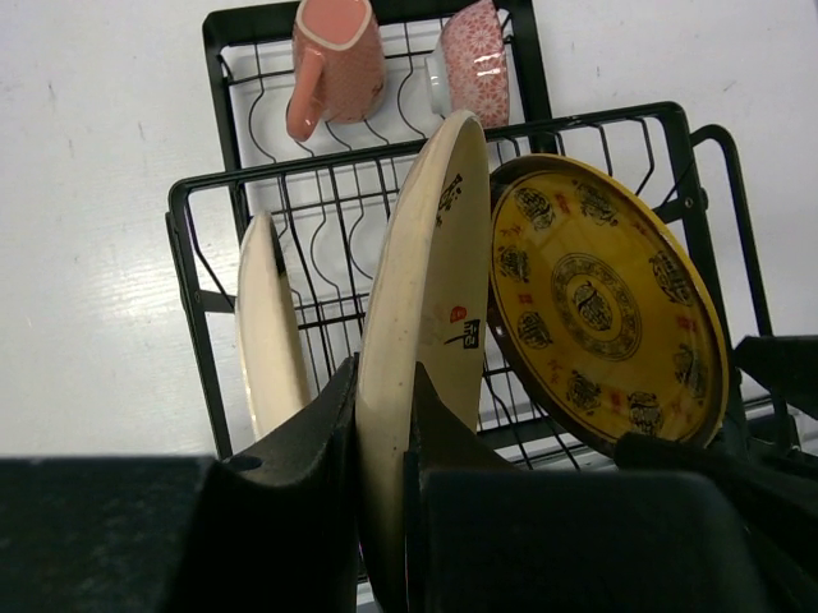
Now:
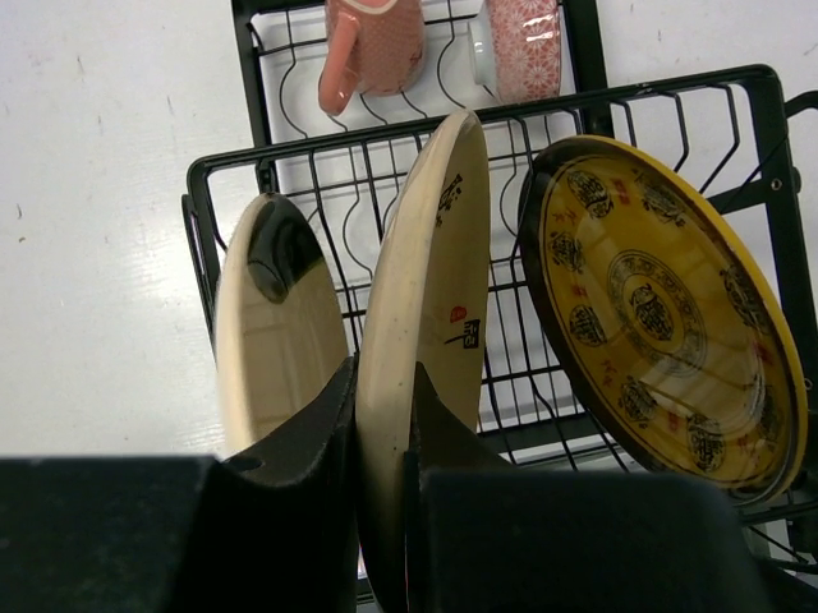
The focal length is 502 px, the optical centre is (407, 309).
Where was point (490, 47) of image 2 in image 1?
[444, 81]
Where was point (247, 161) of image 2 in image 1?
[223, 183]
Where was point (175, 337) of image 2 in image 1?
[145, 355]
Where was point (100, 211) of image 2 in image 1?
[70, 232]
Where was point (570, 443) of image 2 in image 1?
[528, 448]
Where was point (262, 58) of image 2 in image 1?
[232, 87]
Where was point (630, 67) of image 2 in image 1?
[573, 99]
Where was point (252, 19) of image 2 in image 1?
[222, 51]
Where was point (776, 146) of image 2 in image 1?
[686, 169]
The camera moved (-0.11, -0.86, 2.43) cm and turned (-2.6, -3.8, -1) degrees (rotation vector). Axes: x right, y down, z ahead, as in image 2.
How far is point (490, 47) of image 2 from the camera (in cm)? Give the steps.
In image 1: (444, 81)
Lens distortion: small
Corrected for the turn = (444, 81) rotated by (2.6, 3.8, 1) degrees = (483, 52)
Parallax in x = 483 - 490 = -7 px, too small to triangulate
Depth by eye ~ 37.1 cm
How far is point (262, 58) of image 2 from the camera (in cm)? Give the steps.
In image 1: (232, 87)
Lens distortion: small
Corrected for the turn = (232, 87) rotated by (2.6, 3.8, 1) degrees = (269, 61)
Parallax in x = 269 - 262 = 7 px, too small to triangulate
Depth by eye ~ 43.7 cm
